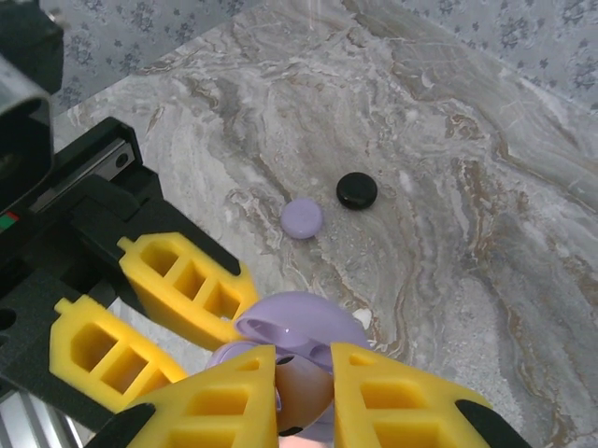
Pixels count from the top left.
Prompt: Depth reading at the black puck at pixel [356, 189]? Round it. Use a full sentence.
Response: From the lens, the black puck at pixel [356, 189] is about 43 cm away.

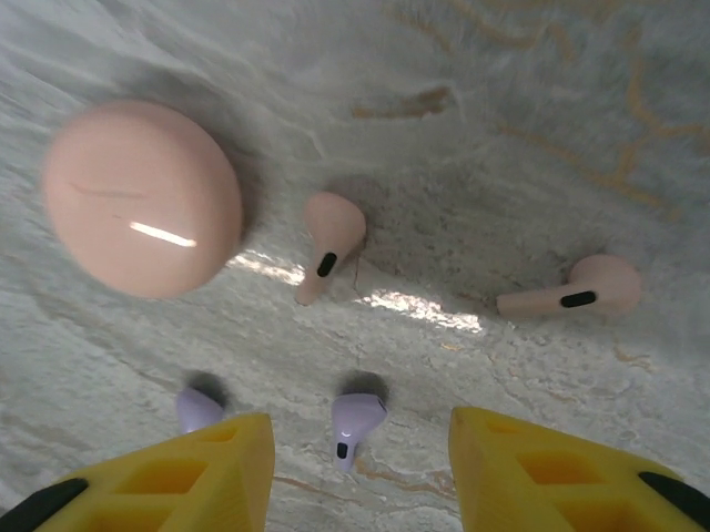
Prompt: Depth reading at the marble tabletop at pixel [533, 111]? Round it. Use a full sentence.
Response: From the lens, the marble tabletop at pixel [533, 111] is about 10 cm away.

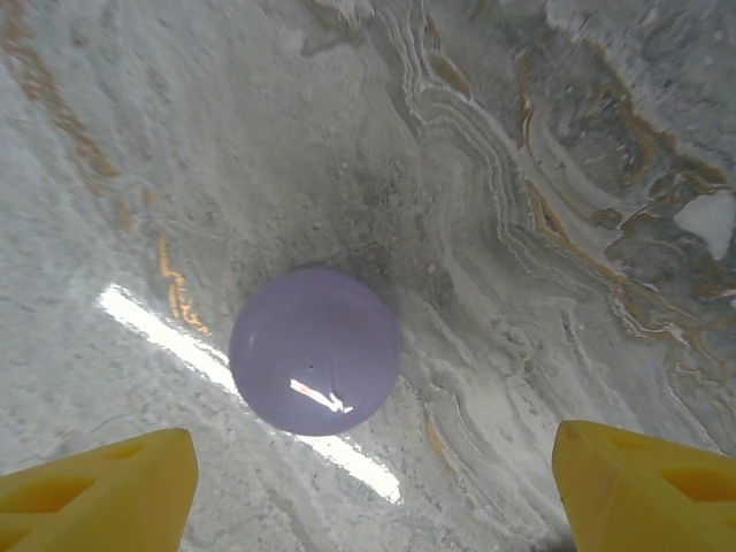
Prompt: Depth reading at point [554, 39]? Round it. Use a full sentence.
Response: From the lens, point [554, 39] is about 13 cm away.

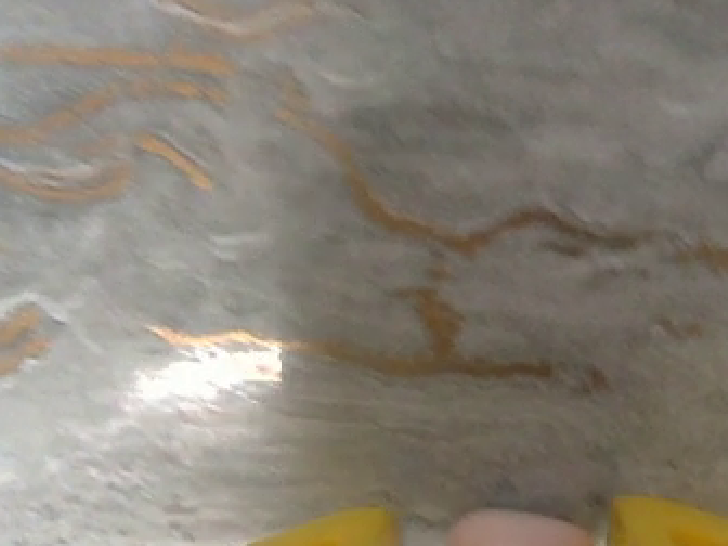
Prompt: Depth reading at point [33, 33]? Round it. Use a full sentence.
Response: From the lens, point [33, 33] is about 8 cm away.

